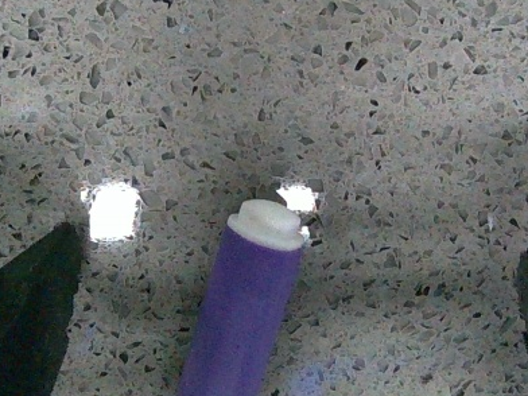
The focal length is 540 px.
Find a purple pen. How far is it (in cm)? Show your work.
Location: (255, 270)
Opposite edges: (198, 320), (274, 343)
Size in the image = sqrt((274 - 198)^2 + (343 - 320)^2) = 79 px
Physical size: about 1.5 cm
Distance = focal length * physical size / size in the image = 540 * 1.5 / 79 = 10.3 cm
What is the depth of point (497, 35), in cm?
11.0
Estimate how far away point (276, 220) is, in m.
0.10
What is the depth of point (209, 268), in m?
0.11
